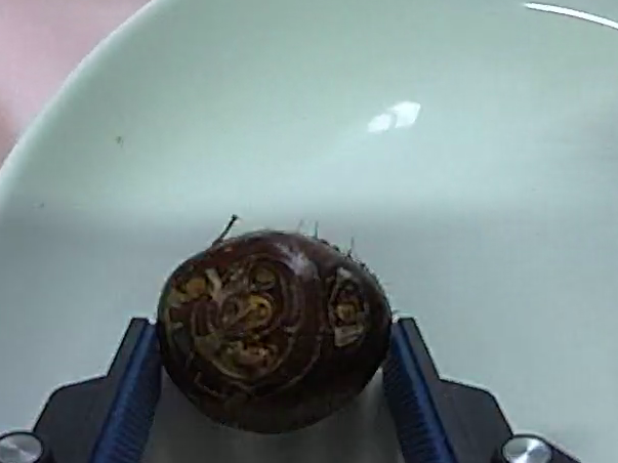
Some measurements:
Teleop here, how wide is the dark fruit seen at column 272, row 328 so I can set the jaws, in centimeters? 4.2cm.
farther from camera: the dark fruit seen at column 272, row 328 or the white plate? The white plate.
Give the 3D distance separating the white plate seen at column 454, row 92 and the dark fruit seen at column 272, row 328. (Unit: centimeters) 8.5cm.
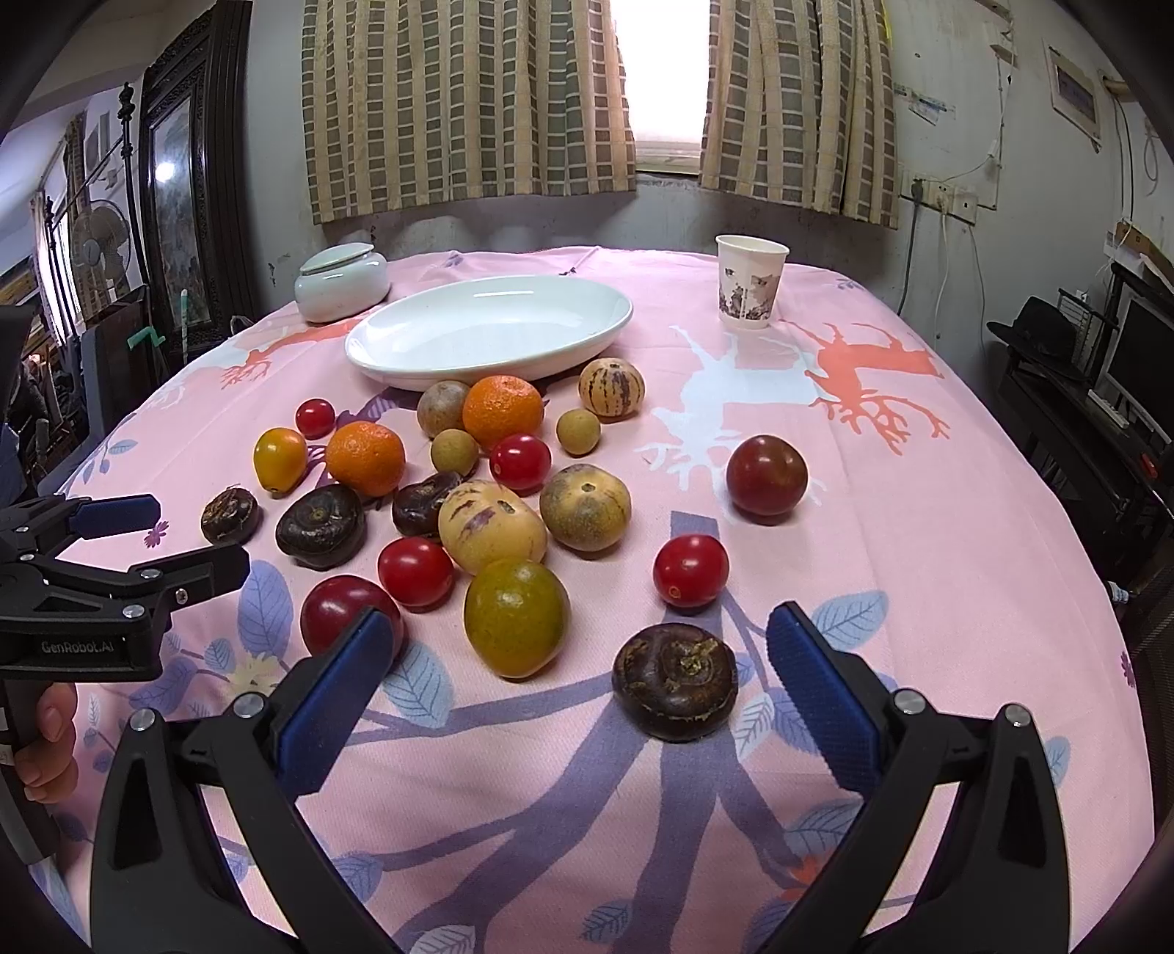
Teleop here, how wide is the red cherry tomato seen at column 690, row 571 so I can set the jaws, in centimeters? 2.9cm.
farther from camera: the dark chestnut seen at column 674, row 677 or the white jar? The white jar.
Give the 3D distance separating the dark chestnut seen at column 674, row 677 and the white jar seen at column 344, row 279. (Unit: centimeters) 57.2cm.
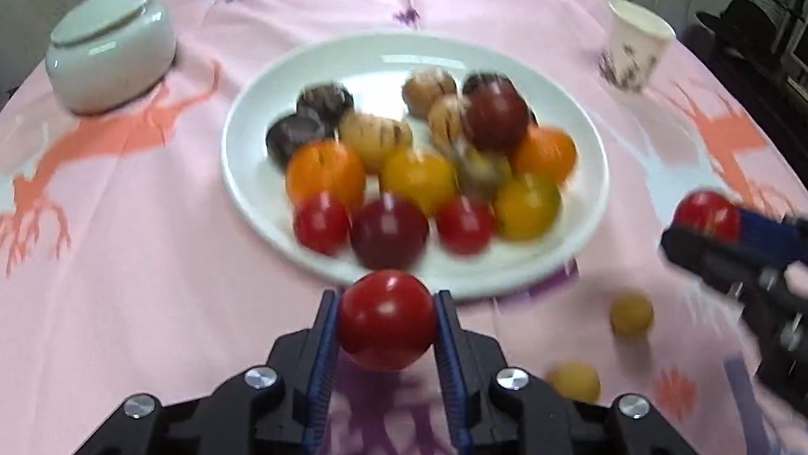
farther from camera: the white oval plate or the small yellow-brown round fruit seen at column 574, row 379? The white oval plate.
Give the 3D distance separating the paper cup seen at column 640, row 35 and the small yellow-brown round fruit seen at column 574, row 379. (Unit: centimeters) 30.5cm.
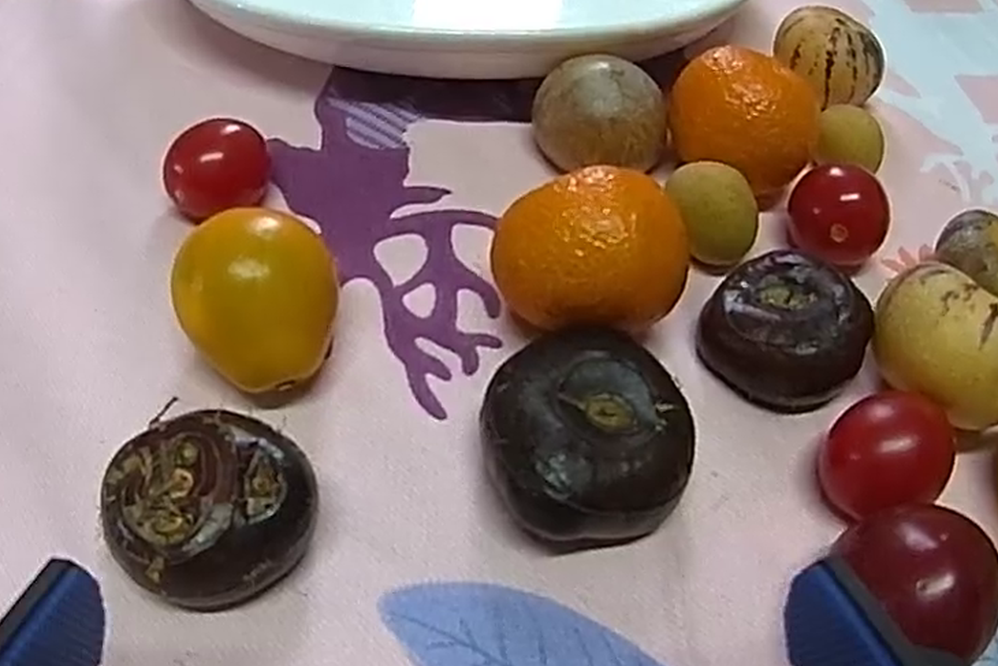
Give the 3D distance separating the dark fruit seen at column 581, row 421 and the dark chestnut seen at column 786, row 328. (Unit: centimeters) 5.9cm.
